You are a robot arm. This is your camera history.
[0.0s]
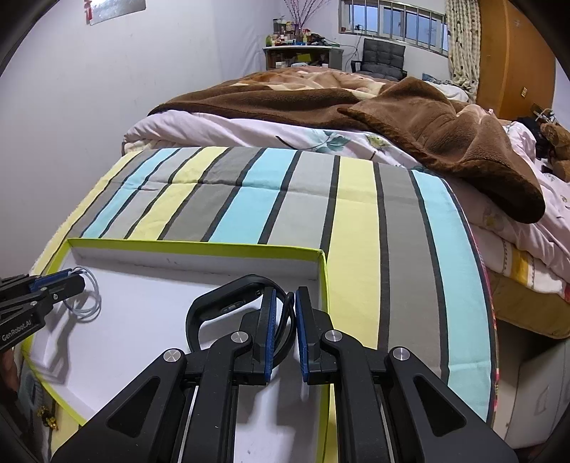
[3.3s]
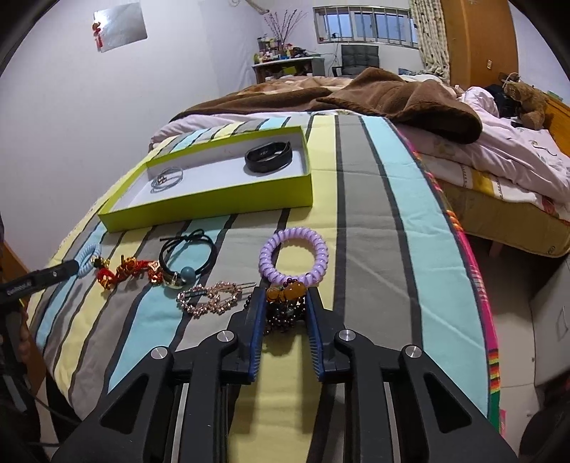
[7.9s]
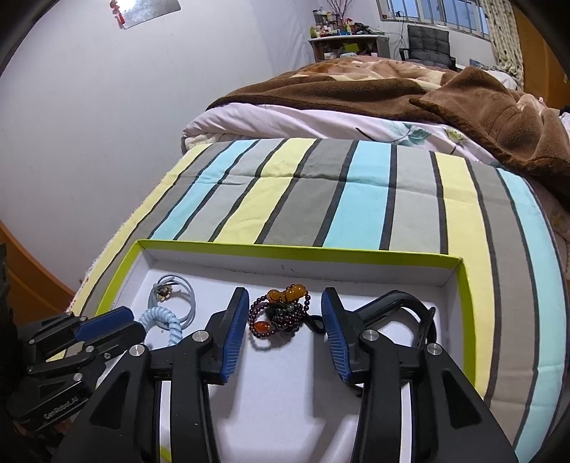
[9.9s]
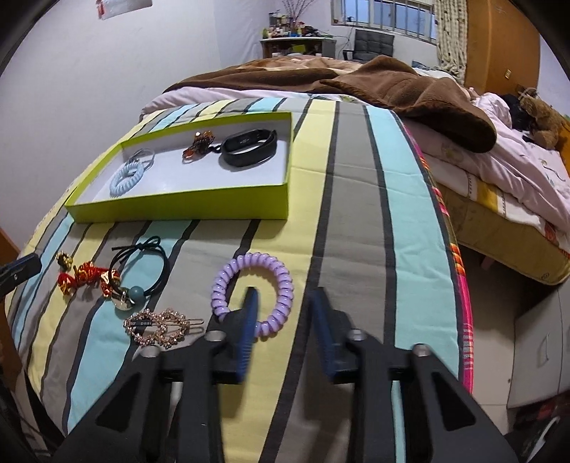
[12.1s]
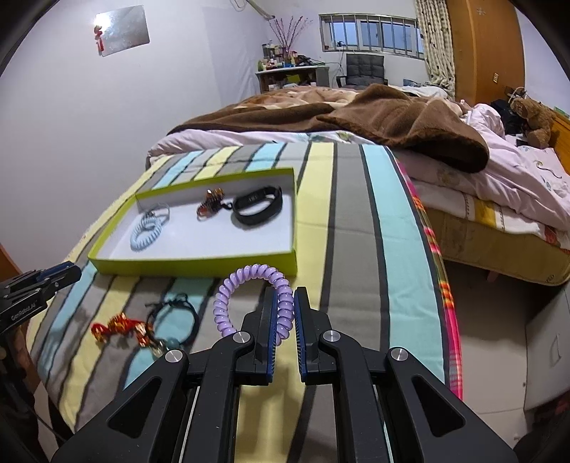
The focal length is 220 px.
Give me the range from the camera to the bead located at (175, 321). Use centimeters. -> 17.4
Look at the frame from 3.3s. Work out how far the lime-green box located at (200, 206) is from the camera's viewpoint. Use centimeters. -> 20.4
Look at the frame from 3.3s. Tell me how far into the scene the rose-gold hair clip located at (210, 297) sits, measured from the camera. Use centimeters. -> 15.0
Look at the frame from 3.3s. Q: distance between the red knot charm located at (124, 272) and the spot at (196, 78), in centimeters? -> 190.6
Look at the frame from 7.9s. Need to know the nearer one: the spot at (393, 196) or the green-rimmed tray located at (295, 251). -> green-rimmed tray located at (295, 251)
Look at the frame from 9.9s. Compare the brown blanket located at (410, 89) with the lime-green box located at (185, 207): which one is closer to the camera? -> lime-green box
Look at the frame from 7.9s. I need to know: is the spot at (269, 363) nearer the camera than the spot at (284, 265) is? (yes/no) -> Yes.
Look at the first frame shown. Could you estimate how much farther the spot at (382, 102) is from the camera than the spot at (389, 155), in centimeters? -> 9.0
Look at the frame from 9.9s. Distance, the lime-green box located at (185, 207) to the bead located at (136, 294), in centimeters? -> 7.7
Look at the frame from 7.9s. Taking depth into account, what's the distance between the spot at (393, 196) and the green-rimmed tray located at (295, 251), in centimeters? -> 11.7
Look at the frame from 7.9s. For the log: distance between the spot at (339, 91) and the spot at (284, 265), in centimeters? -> 56.3
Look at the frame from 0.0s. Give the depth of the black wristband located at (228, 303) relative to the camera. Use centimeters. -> 12.5
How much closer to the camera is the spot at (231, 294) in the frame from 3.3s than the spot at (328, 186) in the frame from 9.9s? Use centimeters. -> 4.0
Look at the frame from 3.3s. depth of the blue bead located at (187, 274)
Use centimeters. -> 15.8
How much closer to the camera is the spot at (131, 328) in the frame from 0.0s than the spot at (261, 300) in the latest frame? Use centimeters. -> 5.3
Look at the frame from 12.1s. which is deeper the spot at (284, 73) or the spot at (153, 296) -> spot at (284, 73)
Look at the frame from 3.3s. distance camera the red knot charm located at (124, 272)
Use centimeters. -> 17.3
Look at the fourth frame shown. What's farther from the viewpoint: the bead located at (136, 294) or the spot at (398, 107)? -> spot at (398, 107)
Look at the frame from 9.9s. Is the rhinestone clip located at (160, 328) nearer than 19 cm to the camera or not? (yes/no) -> Yes.
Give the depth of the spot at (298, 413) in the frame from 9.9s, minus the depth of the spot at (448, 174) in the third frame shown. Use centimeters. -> -9.8
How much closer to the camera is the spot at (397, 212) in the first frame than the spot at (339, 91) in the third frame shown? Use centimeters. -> 28.7
